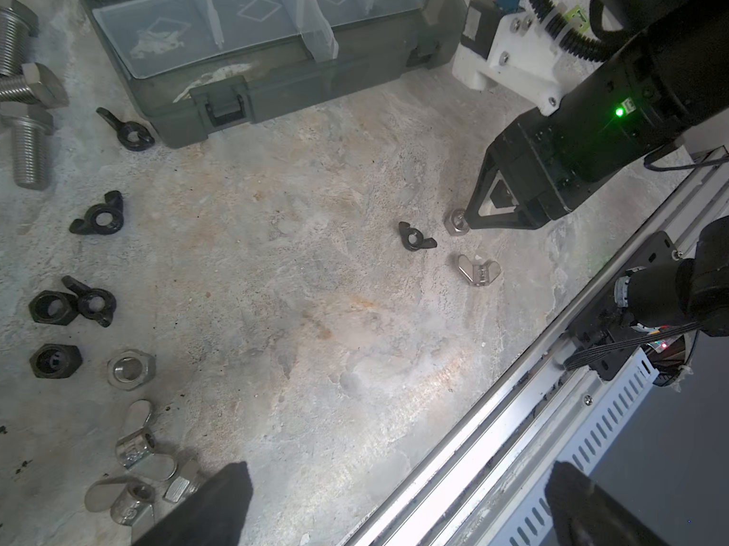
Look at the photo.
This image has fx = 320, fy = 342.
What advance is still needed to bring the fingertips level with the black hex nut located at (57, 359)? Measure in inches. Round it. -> I'd say 5 inches.
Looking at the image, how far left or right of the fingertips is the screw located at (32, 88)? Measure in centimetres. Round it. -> My estimate is 25 centimetres left.
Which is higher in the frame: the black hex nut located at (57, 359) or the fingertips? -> The black hex nut located at (57, 359) is higher in the frame.
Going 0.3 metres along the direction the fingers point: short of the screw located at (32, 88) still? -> No.
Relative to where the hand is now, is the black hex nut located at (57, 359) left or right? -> Left for the black hex nut located at (57, 359).
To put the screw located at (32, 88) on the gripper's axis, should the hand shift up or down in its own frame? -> Move the gripper up.
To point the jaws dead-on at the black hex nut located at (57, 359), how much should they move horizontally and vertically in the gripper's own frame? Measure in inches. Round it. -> It's 9 inches left and 2 inches down.
